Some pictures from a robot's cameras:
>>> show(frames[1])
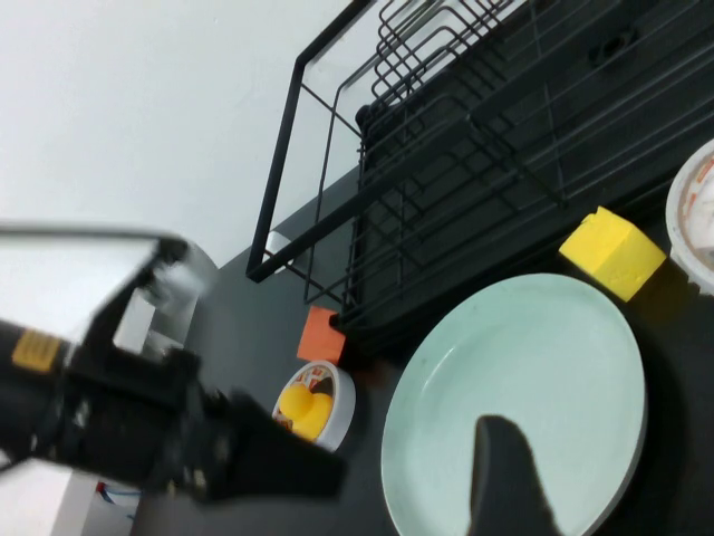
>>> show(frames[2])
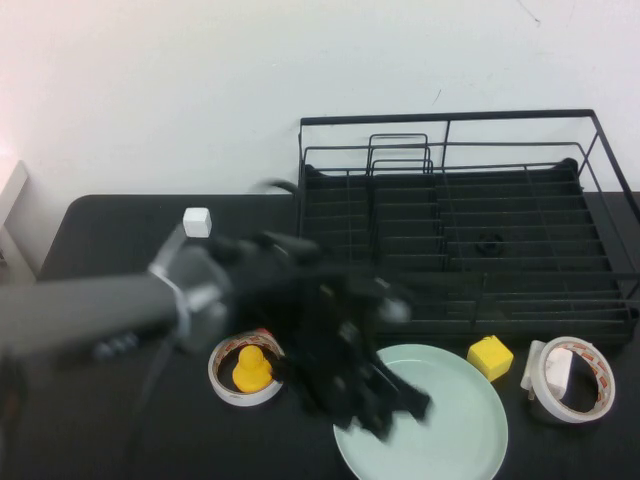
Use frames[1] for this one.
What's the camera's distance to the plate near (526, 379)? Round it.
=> approx. 43cm
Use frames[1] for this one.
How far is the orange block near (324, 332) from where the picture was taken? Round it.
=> approx. 59cm
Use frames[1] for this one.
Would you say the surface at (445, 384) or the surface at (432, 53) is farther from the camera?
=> the surface at (432, 53)
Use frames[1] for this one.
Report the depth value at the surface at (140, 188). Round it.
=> approx. 88cm
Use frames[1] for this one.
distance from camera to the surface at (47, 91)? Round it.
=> approx. 77cm
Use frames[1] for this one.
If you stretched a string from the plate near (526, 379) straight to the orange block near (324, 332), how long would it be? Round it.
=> approx. 21cm
